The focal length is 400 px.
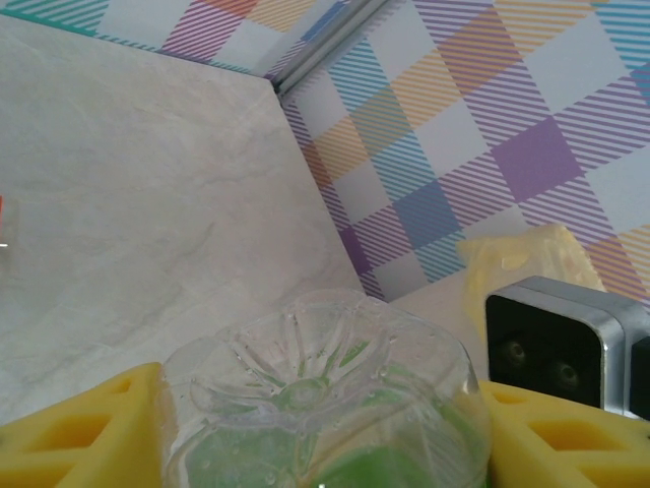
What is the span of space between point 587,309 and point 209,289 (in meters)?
0.373

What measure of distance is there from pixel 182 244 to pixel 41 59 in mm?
229

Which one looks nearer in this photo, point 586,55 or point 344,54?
point 586,55

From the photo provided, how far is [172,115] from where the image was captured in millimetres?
494

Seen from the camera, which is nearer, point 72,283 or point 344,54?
point 72,283

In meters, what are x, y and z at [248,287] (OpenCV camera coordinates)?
(-0.084, 0.050, 0.473)

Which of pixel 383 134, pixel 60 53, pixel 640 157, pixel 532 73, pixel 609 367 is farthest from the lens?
pixel 383 134

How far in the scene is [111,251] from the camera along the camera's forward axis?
14.56 inches

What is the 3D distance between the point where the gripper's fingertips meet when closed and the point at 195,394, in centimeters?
3.0

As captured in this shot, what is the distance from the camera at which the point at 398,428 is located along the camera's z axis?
0.073m

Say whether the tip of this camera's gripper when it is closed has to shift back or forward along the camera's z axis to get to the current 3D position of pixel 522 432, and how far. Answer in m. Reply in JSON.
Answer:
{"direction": "back", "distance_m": 0.030}

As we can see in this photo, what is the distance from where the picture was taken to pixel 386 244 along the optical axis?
69.5 centimetres

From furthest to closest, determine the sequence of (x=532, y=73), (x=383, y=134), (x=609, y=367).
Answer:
(x=383, y=134), (x=532, y=73), (x=609, y=367)

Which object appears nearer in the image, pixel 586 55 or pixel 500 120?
pixel 586 55

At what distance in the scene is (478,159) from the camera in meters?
0.587

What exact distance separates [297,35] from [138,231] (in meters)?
0.434

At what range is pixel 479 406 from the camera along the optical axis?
0.073 meters

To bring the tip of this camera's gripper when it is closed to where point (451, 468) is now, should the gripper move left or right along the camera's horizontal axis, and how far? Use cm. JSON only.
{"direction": "right", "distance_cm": 2.4}

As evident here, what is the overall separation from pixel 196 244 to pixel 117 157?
0.399ft

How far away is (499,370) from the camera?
0.152 metres

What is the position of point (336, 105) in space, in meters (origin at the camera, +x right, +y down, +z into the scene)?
(0.031, -0.249, 0.708)

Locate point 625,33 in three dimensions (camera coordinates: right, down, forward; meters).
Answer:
(0.363, -0.252, 0.470)

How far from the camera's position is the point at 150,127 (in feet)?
1.517

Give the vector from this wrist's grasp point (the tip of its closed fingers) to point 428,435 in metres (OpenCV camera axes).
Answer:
(0.020, 0.000, -0.019)

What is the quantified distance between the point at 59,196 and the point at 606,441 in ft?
1.351

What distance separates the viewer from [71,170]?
37.3 cm

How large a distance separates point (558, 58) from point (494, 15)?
0.347 ft
